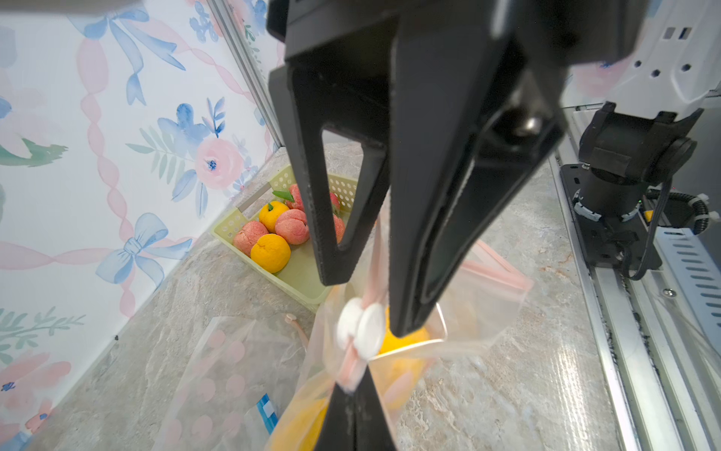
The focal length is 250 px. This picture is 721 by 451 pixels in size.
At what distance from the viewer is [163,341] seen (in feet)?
1.41

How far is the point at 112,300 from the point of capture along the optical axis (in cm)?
48.0

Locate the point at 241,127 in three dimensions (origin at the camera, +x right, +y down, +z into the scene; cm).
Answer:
(-32.8, -27.2, 72.9)

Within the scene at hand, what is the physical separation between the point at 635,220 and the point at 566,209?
7.5 cm

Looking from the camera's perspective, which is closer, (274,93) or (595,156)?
(274,93)

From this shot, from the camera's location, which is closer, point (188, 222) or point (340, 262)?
point (340, 262)

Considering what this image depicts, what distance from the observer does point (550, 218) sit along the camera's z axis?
394 mm

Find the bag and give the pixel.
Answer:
[319, 376]

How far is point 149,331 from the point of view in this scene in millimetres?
450

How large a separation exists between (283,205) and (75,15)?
446 mm

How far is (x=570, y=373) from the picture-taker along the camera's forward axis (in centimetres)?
26.6

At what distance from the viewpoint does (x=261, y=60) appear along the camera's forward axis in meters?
0.70

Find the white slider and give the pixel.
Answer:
(361,327)

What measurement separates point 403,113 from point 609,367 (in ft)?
1.19

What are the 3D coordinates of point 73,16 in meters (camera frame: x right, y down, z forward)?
(-0.472, -0.334, 0.423)

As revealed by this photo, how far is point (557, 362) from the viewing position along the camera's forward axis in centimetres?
27.5

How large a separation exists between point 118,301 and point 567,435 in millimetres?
707

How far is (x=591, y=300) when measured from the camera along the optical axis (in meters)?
0.30

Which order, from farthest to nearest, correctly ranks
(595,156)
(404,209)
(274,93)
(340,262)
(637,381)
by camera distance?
(595,156) → (637,381) → (340,262) → (274,93) → (404,209)
